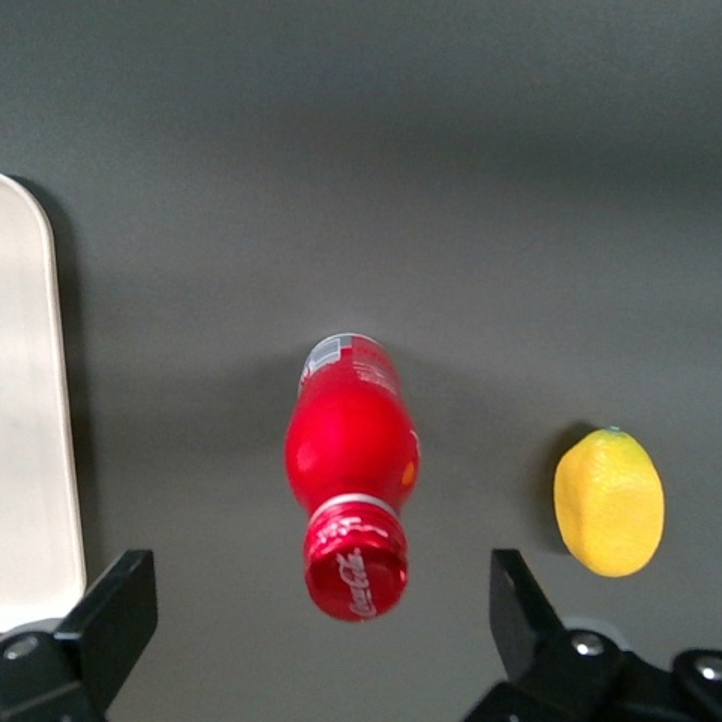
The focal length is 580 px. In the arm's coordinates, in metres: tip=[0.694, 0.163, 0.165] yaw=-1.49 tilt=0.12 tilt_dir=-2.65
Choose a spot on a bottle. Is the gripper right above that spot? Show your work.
Bottle: pixel (351, 439)
Going straight down, the gripper lands at: (316, 557)
Gap right in the picture: about 0.012 m
Gap up in the picture: about 0.019 m
Picture right, in the arm's axes = (cos(yaw), sin(yaw)) = (cos(-1.49), sin(-1.49)) = (0.081, -0.997)
Picture up, in the arm's axes = (-sin(yaw), cos(yaw)) = (0.997, 0.081)
Move = gap right * picture right + gap up * picture up = 0.012 * (0.081, -0.997) + 0.019 * (0.997, 0.081) = (0.020, -0.010) m
New position = tip + move = (0.694, 0.163) + (0.020, -0.010) = (0.714, 0.153) m
Length of the move = sqrt(0.020^2 + (-0.010)^2) = 0.022 m
Lined up (within 0.02 m)? 0.022 >= 0.02, so no
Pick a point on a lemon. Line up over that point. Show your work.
Lemon: pixel (608, 492)
Going straight down, the gripper lands at: (316, 557)
Gap right in the picture: about 0.149 m
Gap up in the picture: about -0.052 m (measured parallel to the ground, though from here the point appears above the landing spot)
Picture right, in the arm's axes = (cos(yaw), sin(yaw)) = (cos(-1.49), sin(-1.49)) = (0.081, -0.997)
Picture up, in the arm's axes = (-sin(yaw), cos(yaw)) = (0.997, 0.081)
Move = gap right * picture right + gap up * picture up = 0.149 * (0.081, -0.997) + (-0.052) * (0.997, 0.081) = (-0.040, -0.153) m
New position = tip + move = (0.694, 0.163) + (-0.040, -0.153) = (0.654, 0.010) m
Length of the move = sqrt((-0.040)^2 + (-0.153)^2) = 0.158 m
Lined up already (within 0.02 m)? 0.158 >= 0.02, so no
